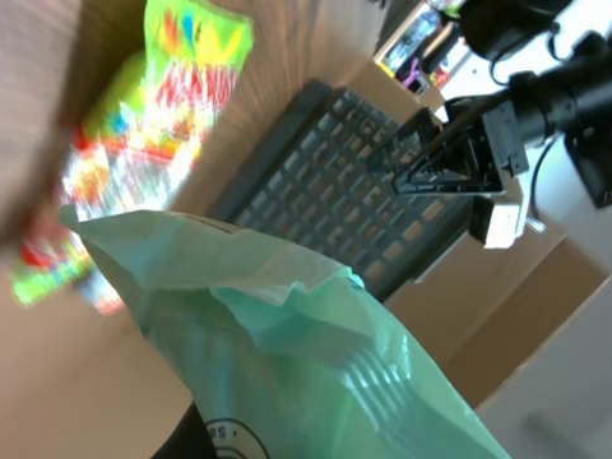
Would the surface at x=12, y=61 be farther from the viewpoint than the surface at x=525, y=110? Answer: No
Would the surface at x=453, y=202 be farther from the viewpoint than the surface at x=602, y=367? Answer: No
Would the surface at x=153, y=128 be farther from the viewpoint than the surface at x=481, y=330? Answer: No
